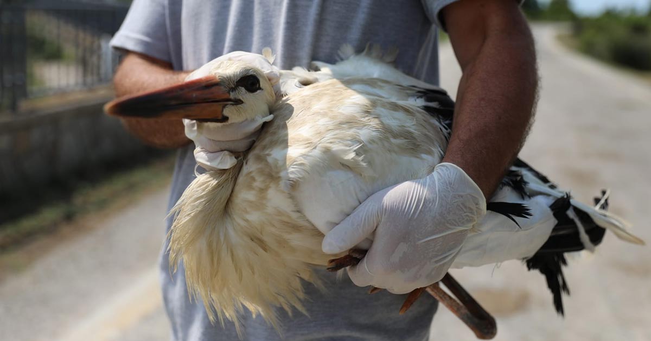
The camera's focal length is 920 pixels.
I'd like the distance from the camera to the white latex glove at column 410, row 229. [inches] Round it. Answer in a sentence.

The camera is 38 inches from the white latex glove at column 410, row 229.

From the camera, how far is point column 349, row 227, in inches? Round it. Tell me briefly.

About 38 inches from the camera.

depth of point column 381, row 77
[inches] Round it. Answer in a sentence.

It's roughly 44 inches from the lens.

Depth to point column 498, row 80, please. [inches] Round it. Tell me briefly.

40 inches or so.

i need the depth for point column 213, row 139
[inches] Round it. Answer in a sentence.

It's roughly 40 inches from the lens.

